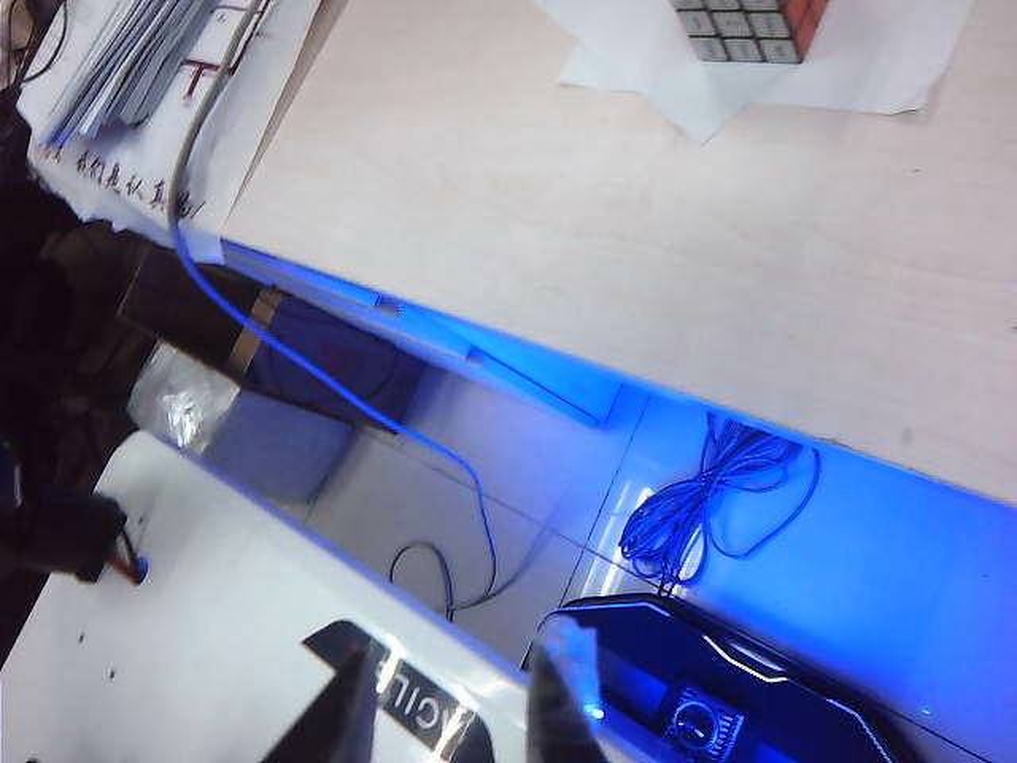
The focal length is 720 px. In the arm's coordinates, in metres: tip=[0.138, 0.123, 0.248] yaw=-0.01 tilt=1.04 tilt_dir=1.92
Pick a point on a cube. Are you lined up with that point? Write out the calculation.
Cube: pixel (728, 30)
Going straight down, the gripper lands at: (937, 687)
Offset right in the picture ≈ 0.006 m (measured in the arm's xy plane; from this camera angle, the point appears left of the landing spot)
Offset up in the picture ≈ 0.296 m
Picture right, in the arm's axes = (cos(yaw), sin(yaw)) = (cos(-0.01), sin(-0.01)) = (1.000, -0.010)
Picture up, in the arm's axes = (-sin(yaw), cos(yaw)) = (0.010, 1.000)
Move = offset right × picture right + offset up × picture up = 0.006 × (1.000, -0.010) + 0.296 × (0.010, 1.000) = (0.009, 0.296) m
Goal = tip + move = (0.138, 0.123) + (0.009, 0.296) = (0.147, 0.419) m
Distance to move = √(0.009² + 0.296²) = 0.296 m
Lined up (within 0.02 m)? 0.296 ≥ 0.02, so no
